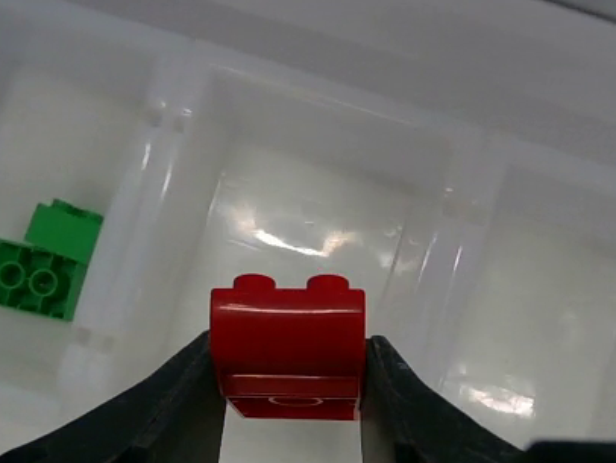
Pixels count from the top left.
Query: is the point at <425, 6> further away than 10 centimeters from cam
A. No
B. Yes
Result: B. Yes
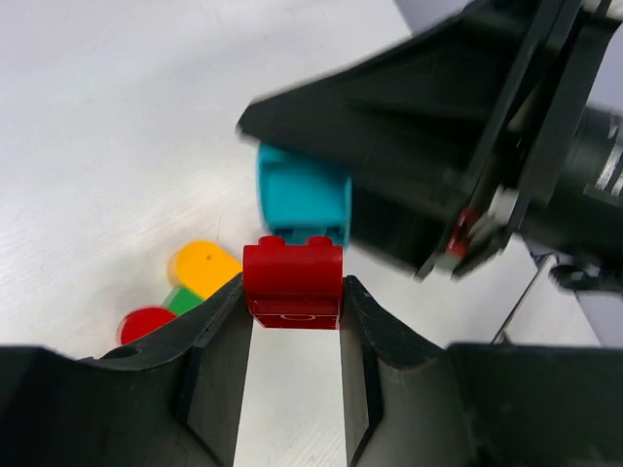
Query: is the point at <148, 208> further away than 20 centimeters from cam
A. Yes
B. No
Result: A. Yes
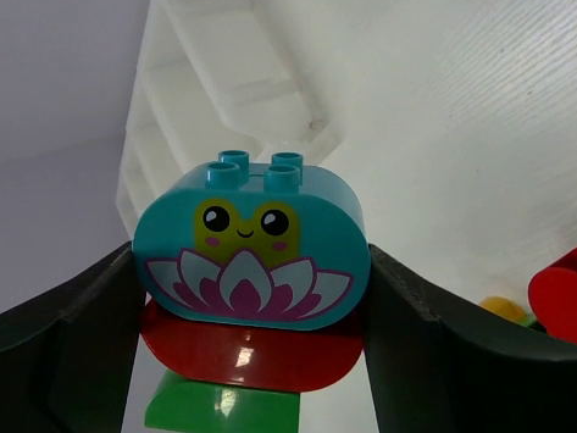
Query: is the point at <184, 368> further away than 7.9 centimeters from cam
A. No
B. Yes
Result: B. Yes
